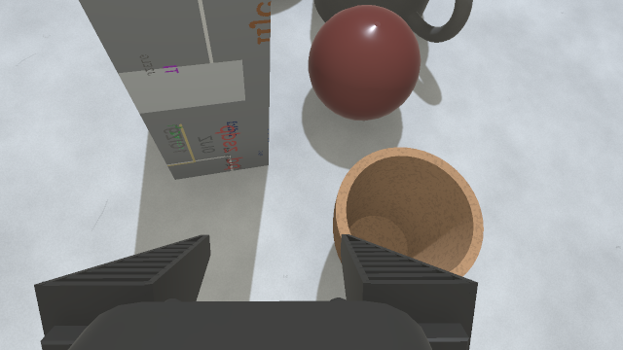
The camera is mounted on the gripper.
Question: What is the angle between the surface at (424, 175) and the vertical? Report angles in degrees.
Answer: Approximately 6 deg.

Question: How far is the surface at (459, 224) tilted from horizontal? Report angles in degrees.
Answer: Approximately 84 deg.

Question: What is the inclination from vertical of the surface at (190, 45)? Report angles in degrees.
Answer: Approximately 0 deg.

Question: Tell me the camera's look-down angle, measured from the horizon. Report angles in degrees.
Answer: Approximately 66 deg.

